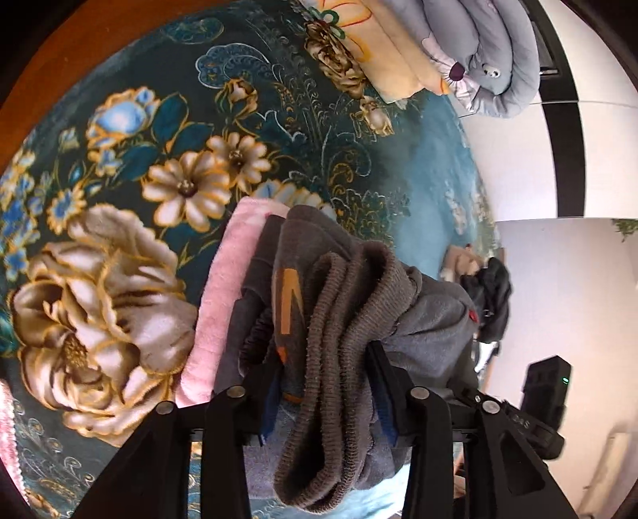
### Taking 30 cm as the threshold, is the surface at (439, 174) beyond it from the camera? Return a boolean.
True

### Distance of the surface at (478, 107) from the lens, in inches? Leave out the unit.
12.2

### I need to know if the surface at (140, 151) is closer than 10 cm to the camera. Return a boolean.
False

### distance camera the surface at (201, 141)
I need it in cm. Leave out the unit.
22.3

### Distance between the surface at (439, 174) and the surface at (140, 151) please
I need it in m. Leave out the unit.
0.784

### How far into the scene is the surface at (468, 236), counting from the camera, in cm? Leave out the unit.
88.5

